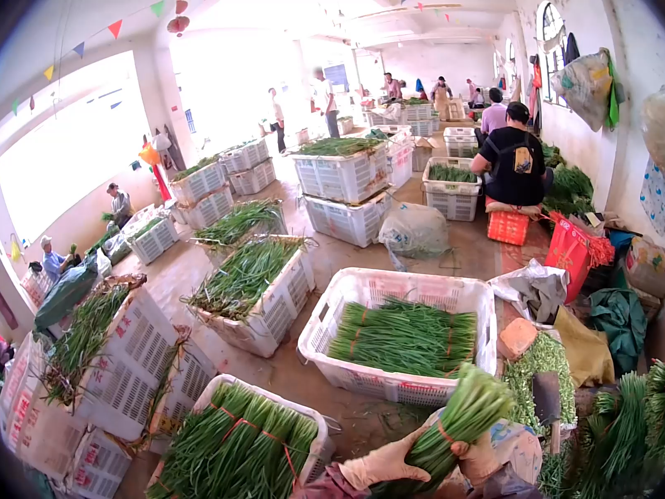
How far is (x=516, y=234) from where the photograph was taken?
1531 mm

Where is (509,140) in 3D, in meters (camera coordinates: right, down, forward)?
(1.106, -0.697, 1.213)

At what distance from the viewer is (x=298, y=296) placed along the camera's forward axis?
1432 mm

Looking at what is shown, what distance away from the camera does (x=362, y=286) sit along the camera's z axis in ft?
3.871

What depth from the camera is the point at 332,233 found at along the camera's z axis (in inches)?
79.47

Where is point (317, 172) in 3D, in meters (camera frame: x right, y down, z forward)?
(-0.107, -0.545, 1.743)

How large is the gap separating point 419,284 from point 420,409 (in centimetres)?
54.3

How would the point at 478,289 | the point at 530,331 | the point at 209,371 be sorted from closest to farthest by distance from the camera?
1. the point at 530,331
2. the point at 478,289
3. the point at 209,371

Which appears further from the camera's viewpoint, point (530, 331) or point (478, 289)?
point (478, 289)

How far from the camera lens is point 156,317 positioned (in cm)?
85.9

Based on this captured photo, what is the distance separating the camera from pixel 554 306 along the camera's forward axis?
3.037 ft

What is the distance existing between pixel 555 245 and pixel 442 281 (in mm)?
850

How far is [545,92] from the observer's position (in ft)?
7.903

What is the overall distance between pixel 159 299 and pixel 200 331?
0.852 meters

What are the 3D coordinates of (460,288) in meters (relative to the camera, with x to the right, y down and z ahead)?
(0.541, 0.167, 0.975)

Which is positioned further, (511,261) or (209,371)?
(511,261)

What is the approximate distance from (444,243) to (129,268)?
144.48 inches

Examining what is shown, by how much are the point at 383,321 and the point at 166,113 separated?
4585 mm

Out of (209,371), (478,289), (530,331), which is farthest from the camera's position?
(209,371)

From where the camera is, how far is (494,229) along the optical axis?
1624mm

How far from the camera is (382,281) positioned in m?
1.117

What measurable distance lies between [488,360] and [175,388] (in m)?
1.217

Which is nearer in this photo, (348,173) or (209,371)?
(209,371)
